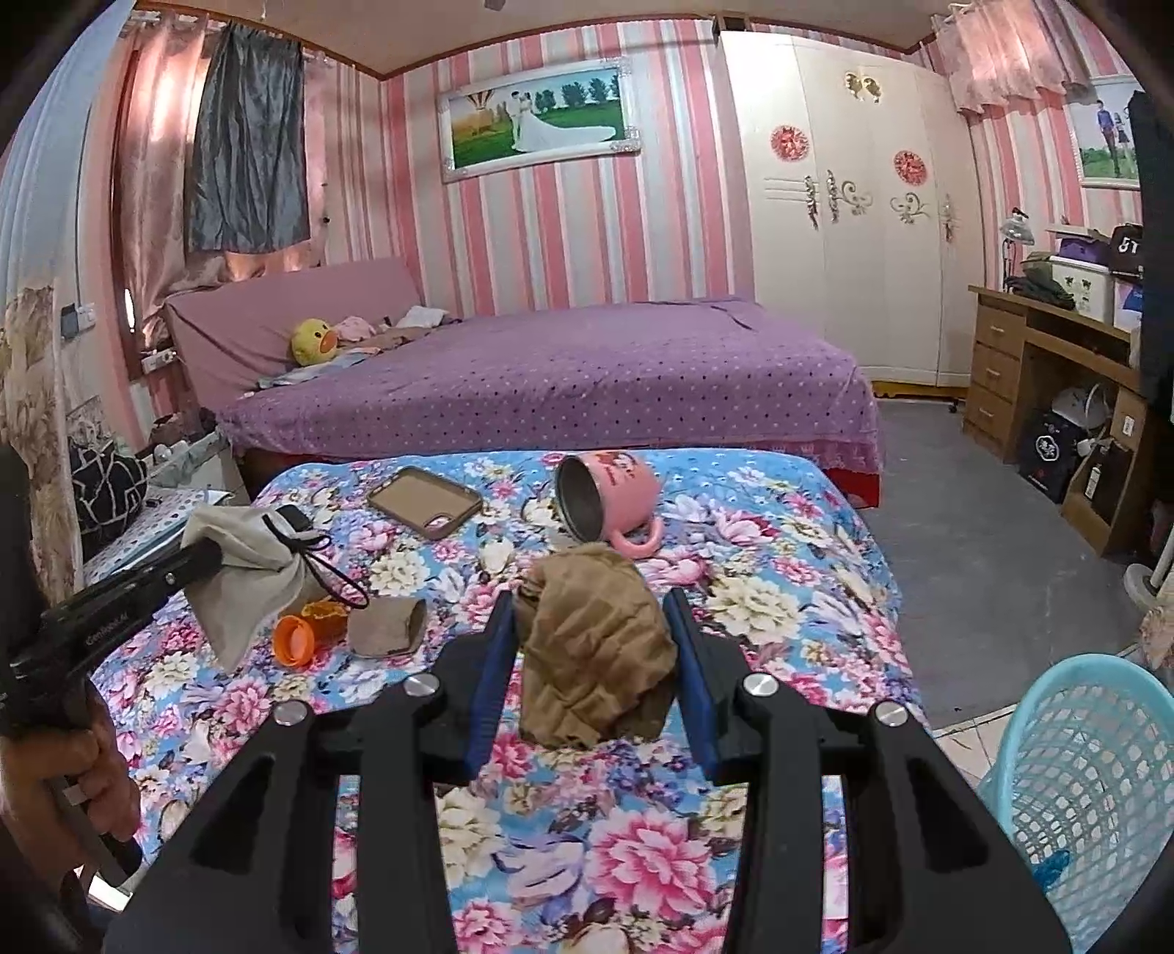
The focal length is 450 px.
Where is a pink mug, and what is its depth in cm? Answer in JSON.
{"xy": [605, 492], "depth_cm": 35.0}
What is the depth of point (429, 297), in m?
2.892
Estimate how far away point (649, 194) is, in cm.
240.6
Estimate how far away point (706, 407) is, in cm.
100.2
